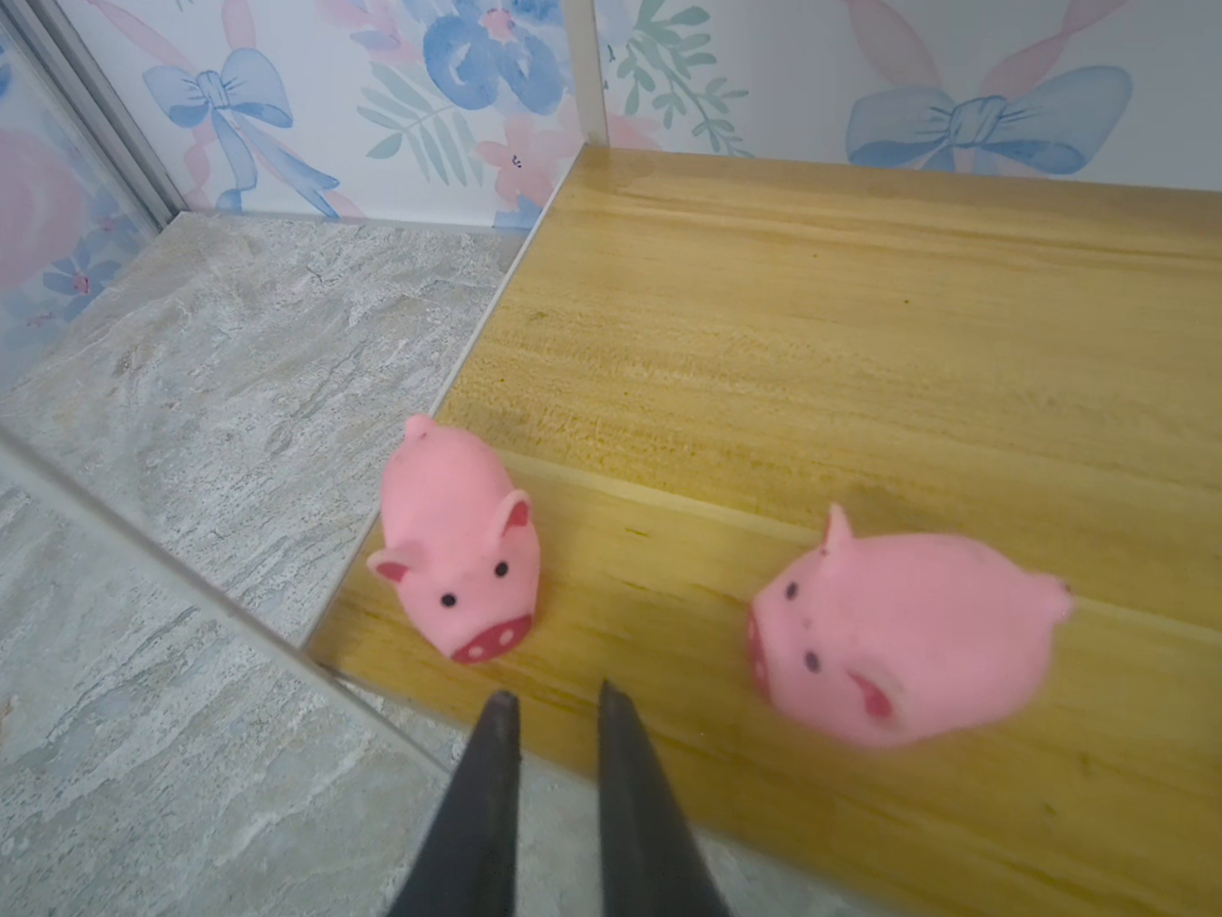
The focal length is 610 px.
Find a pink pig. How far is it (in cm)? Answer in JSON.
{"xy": [897, 629], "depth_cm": 9.6}
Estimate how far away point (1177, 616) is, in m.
0.12
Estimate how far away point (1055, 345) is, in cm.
15.7
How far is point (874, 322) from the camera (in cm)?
17.0
